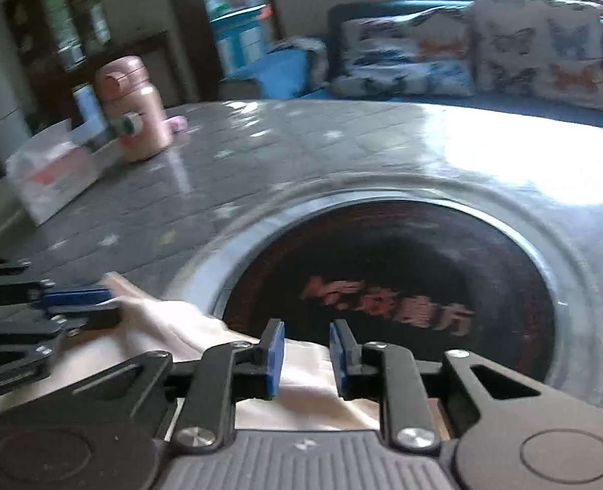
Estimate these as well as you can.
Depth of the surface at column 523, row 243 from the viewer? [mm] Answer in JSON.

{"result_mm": 244}

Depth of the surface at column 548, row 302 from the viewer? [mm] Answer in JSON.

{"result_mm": 201}

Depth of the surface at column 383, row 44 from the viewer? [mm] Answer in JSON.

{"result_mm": 1481}

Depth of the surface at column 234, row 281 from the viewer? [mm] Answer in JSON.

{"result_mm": 279}

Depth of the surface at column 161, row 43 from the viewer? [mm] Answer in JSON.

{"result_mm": 2304}

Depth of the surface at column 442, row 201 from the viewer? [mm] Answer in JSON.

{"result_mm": 300}

